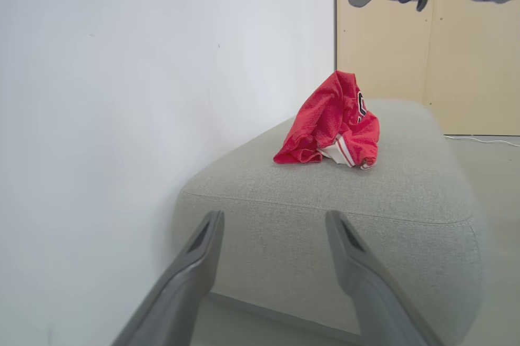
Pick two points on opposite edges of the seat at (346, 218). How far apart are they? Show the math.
Real span ≈ 50.3 cm
Endpoints: (175, 206), (486, 228)
Apparent span = √((486 - 175)² + (228 - 206)²) = 312 px
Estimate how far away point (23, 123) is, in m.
0.320
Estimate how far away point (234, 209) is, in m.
0.427
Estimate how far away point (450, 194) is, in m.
0.358
